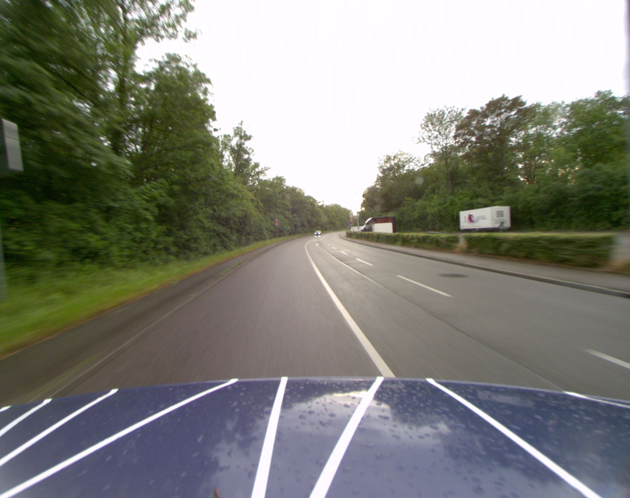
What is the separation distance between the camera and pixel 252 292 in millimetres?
7880

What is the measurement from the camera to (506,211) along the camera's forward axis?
34.4m

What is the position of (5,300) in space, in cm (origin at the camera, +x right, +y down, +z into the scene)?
(-678, 114, 554)

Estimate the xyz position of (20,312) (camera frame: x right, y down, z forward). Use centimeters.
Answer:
(-594, 129, 515)

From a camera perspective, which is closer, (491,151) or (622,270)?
(622,270)

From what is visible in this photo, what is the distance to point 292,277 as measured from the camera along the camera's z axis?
10.6 meters

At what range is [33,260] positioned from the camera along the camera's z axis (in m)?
6.63

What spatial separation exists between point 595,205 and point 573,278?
24836 mm

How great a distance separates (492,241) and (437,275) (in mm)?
3809

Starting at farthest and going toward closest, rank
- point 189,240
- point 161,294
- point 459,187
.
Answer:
point 459,187, point 189,240, point 161,294

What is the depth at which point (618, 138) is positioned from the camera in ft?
94.0

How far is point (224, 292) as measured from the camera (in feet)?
26.1

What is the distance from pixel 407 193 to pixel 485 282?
57964mm

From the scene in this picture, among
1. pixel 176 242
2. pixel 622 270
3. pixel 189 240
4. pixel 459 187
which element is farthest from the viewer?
pixel 459 187

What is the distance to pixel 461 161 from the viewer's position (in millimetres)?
48709

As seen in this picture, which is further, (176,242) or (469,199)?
(469,199)

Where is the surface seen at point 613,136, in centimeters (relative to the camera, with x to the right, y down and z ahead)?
(2904, -1113, 3088)

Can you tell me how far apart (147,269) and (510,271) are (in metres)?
13.4

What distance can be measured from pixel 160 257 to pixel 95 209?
14.2ft

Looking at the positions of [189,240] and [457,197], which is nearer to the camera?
[189,240]

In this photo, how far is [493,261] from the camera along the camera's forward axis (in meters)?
12.3

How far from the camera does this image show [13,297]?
5.72m

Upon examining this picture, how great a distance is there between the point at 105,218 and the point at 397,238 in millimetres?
19820
